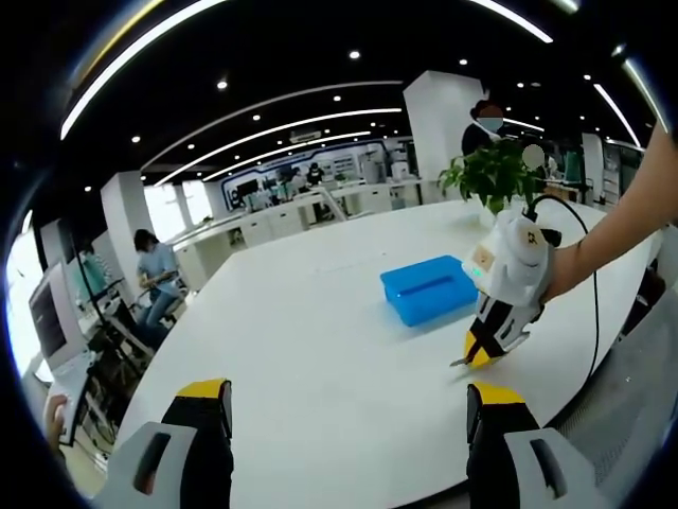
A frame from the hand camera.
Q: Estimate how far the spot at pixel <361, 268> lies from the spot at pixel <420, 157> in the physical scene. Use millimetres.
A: Approximately 3654mm
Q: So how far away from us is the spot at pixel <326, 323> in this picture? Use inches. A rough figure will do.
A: Approximately 16in
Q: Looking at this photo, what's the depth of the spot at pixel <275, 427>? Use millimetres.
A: Approximately 230mm
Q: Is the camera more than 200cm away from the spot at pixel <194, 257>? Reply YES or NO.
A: YES
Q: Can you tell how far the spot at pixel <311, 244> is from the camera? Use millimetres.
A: Approximately 915mm
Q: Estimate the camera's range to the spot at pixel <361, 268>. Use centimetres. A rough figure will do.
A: Approximately 60cm
